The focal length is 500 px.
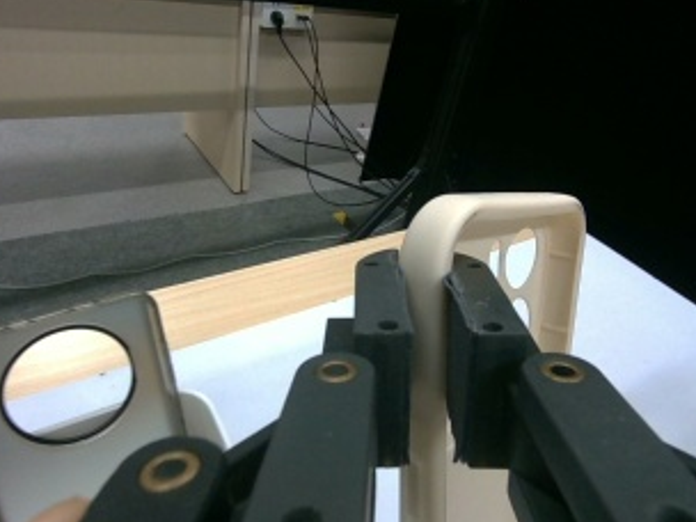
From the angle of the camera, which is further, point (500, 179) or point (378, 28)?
point (378, 28)

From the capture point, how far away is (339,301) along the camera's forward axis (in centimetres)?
47.5

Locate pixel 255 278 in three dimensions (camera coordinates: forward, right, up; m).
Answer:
(0.512, -0.093, -0.017)

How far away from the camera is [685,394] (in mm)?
441

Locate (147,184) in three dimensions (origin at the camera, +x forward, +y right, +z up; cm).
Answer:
(182.9, -71.7, 27.6)

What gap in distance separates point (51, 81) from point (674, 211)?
1.577 m

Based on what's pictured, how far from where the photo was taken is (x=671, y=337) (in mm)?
505

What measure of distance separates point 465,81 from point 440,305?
56.76 inches

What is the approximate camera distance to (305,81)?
5.612 feet

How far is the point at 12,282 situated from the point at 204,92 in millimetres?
766

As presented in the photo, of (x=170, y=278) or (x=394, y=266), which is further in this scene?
(x=170, y=278)

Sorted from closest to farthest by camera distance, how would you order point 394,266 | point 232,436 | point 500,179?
point 394,266
point 232,436
point 500,179

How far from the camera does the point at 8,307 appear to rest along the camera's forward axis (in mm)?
1289

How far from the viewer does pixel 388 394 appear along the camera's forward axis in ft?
0.262

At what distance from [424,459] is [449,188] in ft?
5.110

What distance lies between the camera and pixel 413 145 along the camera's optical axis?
5.302 feet

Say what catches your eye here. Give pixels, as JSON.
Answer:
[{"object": "round cutout", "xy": [65, 410]}]

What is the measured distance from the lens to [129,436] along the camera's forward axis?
0.238 metres
